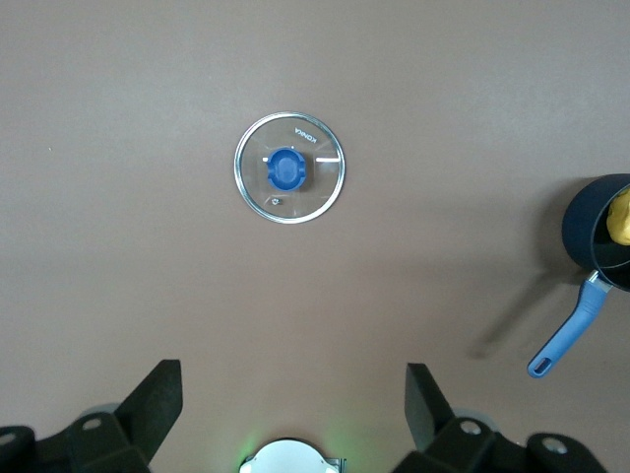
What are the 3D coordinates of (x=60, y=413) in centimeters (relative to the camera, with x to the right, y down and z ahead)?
(-48.5, 32.5, 71.2)

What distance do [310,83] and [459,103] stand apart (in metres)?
0.226

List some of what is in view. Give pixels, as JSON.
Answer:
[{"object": "pot", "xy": [597, 235]}]

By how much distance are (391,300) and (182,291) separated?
1.166 ft

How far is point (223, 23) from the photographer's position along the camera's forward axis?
1.831 feet

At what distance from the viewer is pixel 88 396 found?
0.702 meters

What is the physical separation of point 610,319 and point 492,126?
386mm

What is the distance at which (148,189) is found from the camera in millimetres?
616

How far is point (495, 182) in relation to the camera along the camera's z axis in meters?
0.595

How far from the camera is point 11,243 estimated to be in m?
0.643

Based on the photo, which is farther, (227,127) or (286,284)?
(286,284)

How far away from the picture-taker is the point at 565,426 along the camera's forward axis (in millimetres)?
681

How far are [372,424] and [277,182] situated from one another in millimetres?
470

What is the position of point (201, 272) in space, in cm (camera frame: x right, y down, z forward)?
(-19.7, 5.3, 64.3)

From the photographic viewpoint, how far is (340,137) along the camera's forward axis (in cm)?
58.9

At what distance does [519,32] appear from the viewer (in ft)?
1.798

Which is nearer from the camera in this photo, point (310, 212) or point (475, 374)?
point (310, 212)

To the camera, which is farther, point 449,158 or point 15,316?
point 15,316
